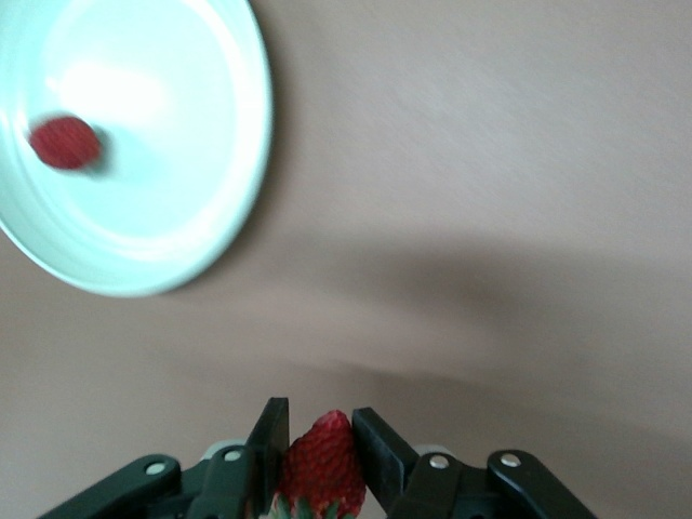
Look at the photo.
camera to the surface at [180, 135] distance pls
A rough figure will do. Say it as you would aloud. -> Twenty-three centimetres
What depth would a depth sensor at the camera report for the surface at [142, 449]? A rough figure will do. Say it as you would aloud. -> Twenty-eight centimetres
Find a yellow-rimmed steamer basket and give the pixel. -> Not in frame
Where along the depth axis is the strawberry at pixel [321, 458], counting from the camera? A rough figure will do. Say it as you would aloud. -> Thirteen centimetres
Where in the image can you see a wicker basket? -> Not in frame
